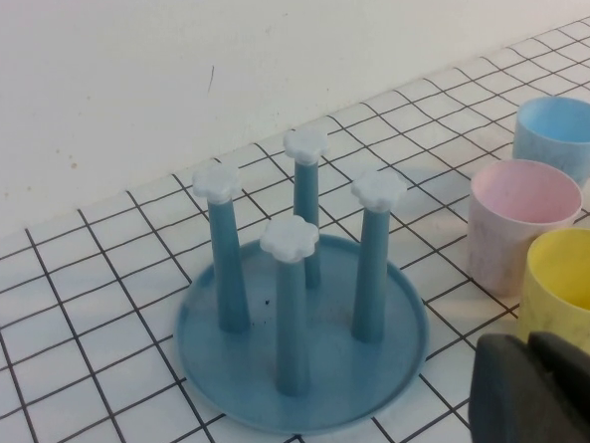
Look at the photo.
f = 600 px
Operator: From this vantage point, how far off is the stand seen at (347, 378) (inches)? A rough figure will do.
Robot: about 17 inches
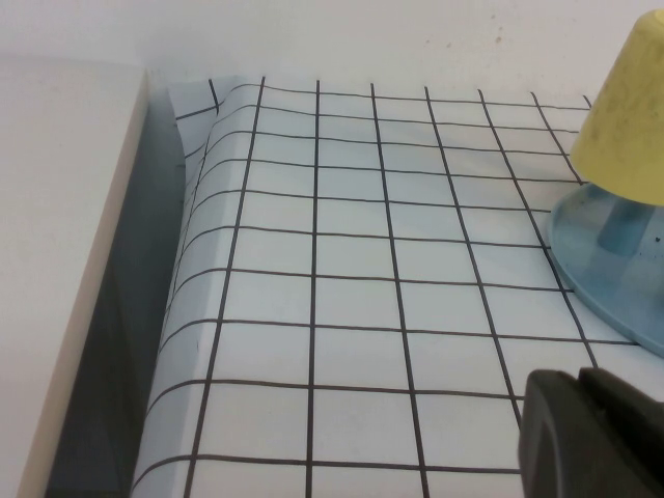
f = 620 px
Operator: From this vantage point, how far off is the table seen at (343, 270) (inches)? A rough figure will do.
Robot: about 15 inches
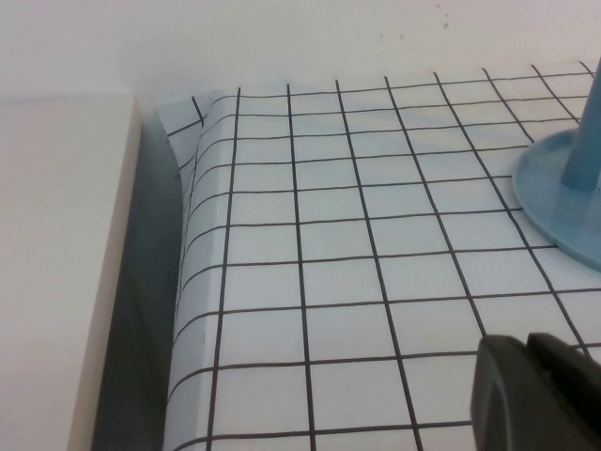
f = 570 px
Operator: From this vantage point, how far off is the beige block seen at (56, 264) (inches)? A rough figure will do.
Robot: about 15 inches
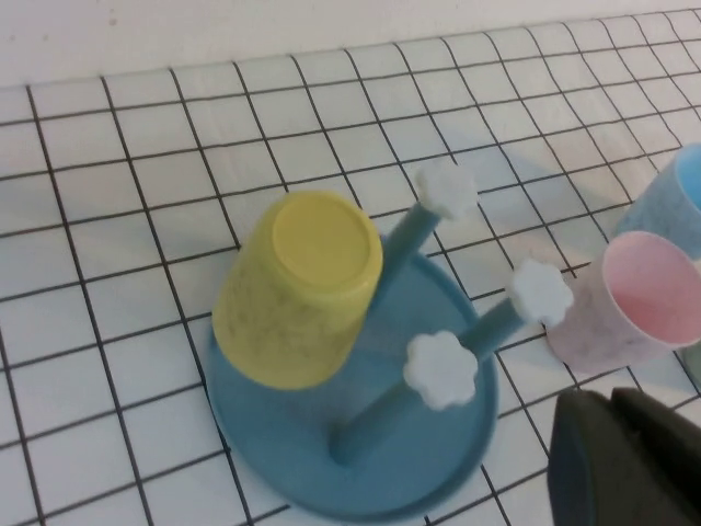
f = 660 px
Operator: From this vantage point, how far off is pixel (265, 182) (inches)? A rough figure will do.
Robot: about 19 inches
